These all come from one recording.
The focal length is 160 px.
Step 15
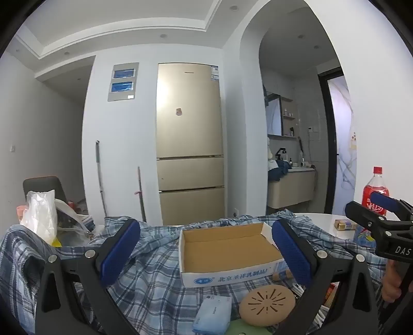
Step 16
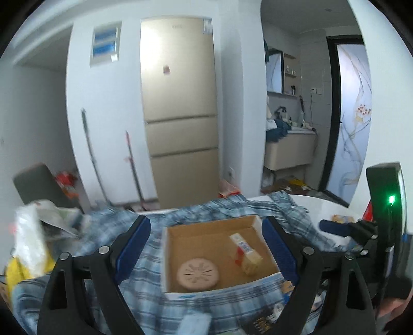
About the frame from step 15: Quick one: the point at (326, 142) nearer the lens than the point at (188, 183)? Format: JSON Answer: {"estimate": false}
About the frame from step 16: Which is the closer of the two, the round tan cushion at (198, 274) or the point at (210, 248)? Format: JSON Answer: {"estimate": "round tan cushion at (198, 274)"}
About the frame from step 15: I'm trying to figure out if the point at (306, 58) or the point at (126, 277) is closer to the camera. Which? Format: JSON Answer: {"estimate": "point at (126, 277)"}
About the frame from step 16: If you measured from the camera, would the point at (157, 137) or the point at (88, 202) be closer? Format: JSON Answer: {"estimate": "point at (157, 137)"}
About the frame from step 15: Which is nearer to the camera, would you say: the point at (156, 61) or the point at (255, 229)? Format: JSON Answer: {"estimate": "point at (255, 229)"}
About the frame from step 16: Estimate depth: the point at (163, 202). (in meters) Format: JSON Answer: {"estimate_m": 1.3}
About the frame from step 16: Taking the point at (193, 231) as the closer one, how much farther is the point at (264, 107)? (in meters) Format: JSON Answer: {"estimate_m": 0.9}
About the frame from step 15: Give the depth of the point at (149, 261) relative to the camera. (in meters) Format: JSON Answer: {"estimate_m": 0.3}
